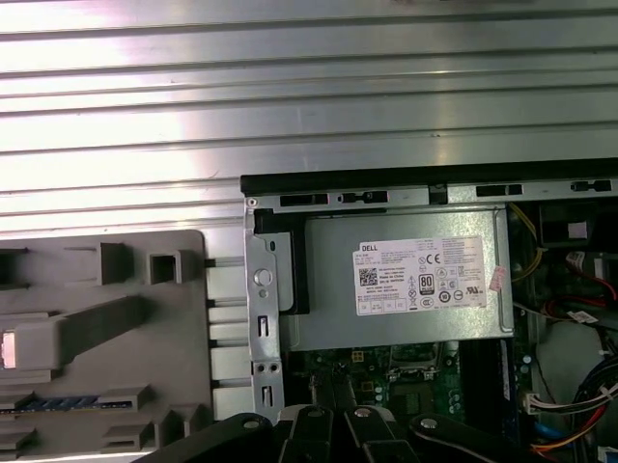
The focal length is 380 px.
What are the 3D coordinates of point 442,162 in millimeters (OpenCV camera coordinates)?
(136, -75, 388)

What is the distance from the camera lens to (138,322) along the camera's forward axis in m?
0.37

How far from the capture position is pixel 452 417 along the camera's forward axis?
1.183 ft

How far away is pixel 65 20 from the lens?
15.17 inches

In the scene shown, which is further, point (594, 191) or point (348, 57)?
point (348, 57)

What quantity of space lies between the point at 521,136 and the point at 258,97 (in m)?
0.27

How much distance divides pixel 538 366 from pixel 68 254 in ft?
1.54

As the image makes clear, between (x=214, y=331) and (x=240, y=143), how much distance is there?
190mm

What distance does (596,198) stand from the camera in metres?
0.22

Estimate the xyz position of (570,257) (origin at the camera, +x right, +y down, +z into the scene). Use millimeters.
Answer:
(217, 17, 315)

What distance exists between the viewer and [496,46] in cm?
39.4

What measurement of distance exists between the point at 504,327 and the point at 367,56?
0.976ft

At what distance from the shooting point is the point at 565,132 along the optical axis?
0.39 m

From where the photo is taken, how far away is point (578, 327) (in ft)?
1.24

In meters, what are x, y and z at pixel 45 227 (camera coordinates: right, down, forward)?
(-0.263, -0.009, 0.378)

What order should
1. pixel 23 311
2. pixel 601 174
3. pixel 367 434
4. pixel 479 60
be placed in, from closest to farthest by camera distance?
pixel 367 434 → pixel 601 174 → pixel 23 311 → pixel 479 60

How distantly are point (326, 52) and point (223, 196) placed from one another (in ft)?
0.60

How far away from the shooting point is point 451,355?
0.36 metres

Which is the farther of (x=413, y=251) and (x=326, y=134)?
(x=326, y=134)

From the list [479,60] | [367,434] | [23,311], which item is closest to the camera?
[367,434]

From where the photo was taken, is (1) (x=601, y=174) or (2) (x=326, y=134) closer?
(1) (x=601, y=174)

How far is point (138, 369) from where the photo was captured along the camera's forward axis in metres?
0.37

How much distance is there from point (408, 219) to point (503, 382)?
0.22 meters
